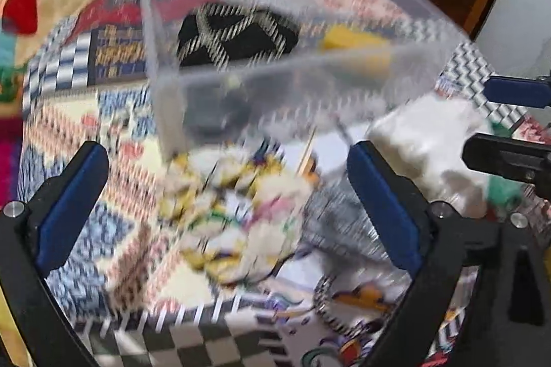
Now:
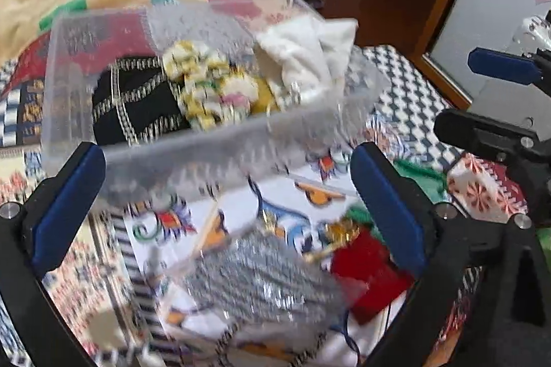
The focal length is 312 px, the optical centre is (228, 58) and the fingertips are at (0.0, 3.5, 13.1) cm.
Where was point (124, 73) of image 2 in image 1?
[208, 17]
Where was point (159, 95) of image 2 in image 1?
[251, 34]
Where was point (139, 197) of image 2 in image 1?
[230, 136]
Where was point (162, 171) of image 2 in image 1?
[255, 109]
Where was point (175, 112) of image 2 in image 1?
[272, 48]
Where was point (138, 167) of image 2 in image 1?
[232, 101]
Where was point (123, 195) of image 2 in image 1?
[213, 132]
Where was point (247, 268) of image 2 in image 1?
[354, 206]
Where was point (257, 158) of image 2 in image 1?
[343, 105]
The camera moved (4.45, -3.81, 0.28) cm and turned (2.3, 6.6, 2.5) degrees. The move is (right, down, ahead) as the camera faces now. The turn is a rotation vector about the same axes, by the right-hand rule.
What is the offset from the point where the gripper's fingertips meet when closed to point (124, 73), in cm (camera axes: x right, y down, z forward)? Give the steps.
Match in image 1: (208, 17)
Lens distortion: too large to triangulate
Depth ≈ 26.7 cm
Right of the camera ≈ -9.3 cm
Down from the camera ≈ 1.3 cm
From the fingertips = (right, down, depth) − fingertips = (-9.3, 1.3, 26.7) − (0.0, 3.5, 13.1) = (-9.3, -2.2, 13.6) cm
Would closing now pinch that exact spot? no
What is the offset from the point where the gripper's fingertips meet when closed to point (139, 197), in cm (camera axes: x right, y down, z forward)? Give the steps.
Match in image 1: (230, 136)
Lens distortion: too large to triangulate
Depth ≈ 19.5 cm
Right of the camera ≈ -6.2 cm
Down from the camera ≈ 9.7 cm
From the fingertips = (right, down, depth) − fingertips = (-6.2, 9.7, 19.5) − (0.0, 3.5, 13.1) = (-6.2, 6.2, 6.4) cm
Would closing now pinch that exact spot? no
